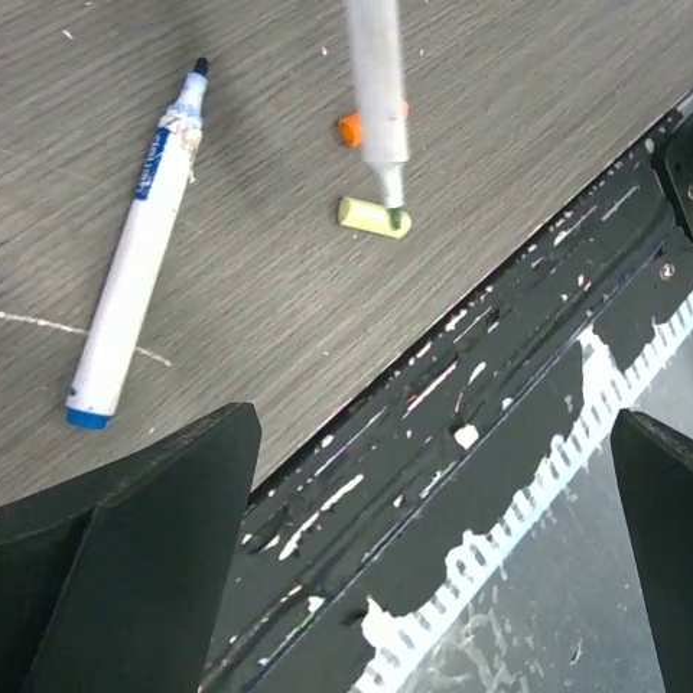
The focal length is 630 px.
**So how long's the blue-ended pen located at (x=116, y=324)? Measure in m.**
0.138

